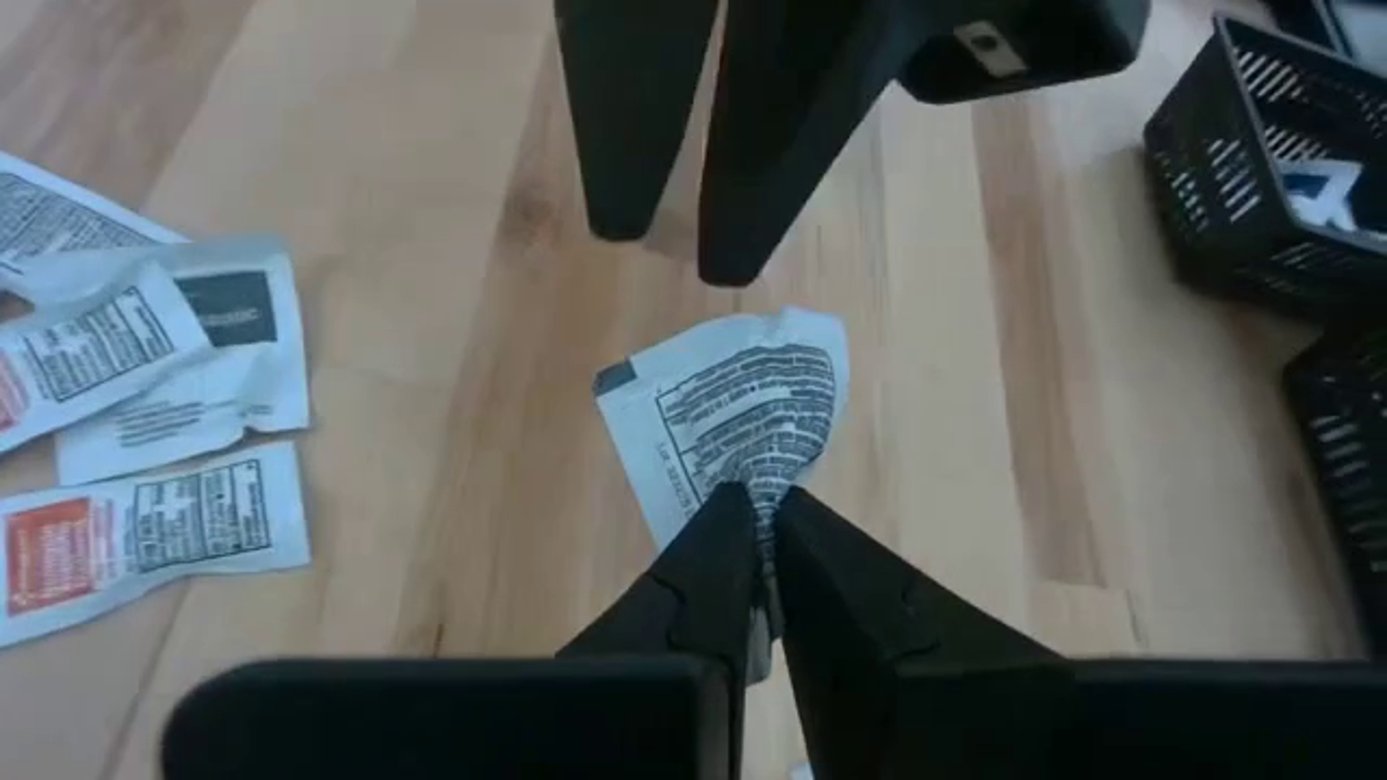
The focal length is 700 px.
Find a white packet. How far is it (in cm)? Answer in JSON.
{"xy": [109, 540], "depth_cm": 14.7}
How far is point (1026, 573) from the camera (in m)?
0.214
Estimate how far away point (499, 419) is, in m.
0.186
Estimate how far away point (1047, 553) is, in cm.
21.9
